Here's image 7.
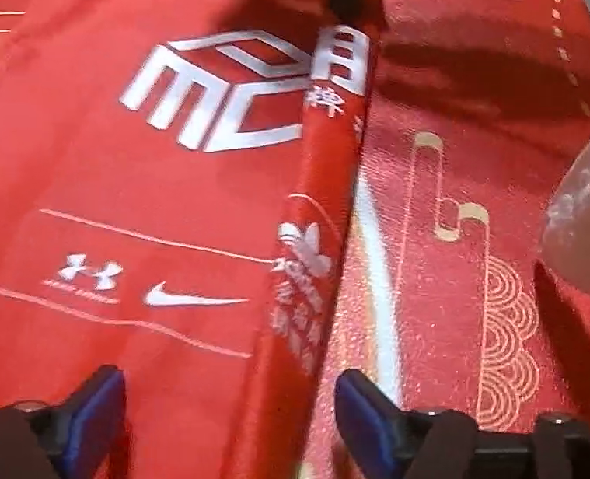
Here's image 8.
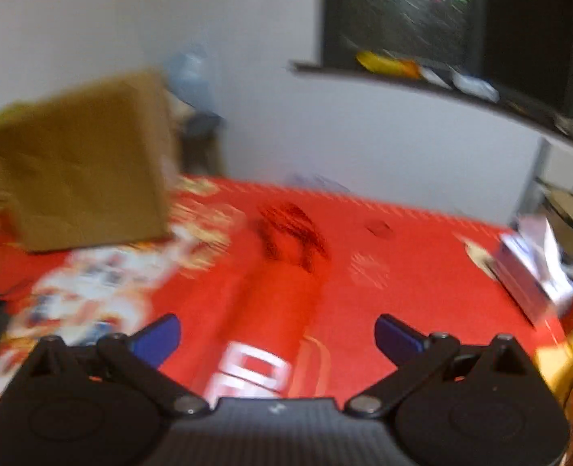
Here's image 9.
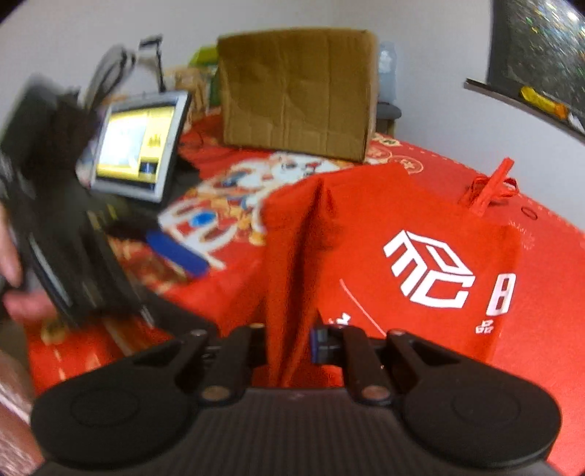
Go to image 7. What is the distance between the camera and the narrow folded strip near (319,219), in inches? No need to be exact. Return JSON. {"result_in": 8}
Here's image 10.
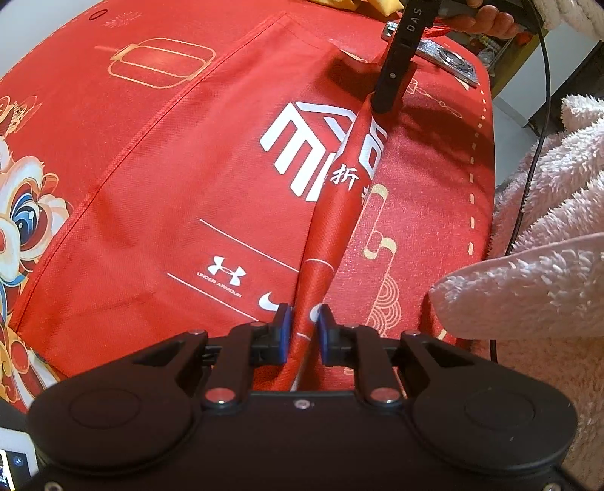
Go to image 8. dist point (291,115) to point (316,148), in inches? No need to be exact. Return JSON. {"result_in": 7}
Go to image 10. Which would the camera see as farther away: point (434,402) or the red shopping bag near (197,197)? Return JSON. {"result": "red shopping bag near (197,197)"}
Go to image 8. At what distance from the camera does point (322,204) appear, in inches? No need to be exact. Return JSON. {"result_in": 21}
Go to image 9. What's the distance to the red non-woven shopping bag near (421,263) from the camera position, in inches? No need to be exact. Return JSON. {"result_in": 10}
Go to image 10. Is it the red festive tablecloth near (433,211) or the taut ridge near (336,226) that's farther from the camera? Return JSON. {"result": "red festive tablecloth"}
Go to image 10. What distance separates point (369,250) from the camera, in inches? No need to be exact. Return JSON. {"result_in": 7}
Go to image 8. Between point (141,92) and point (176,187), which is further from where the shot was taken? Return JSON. {"result": "point (176,187)"}
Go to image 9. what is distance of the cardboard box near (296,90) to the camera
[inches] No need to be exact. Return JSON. {"result_in": 16}
